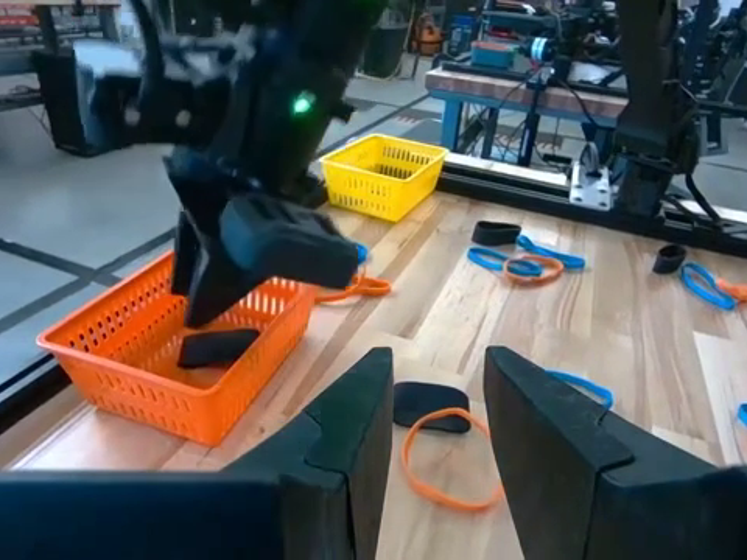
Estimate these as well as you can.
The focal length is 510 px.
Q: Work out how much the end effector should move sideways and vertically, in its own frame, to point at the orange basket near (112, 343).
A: Left by 192 mm, down by 88 mm
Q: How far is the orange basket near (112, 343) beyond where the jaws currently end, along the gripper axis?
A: Roughly 189 mm
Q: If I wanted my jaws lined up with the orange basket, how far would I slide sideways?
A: Left by 192 mm
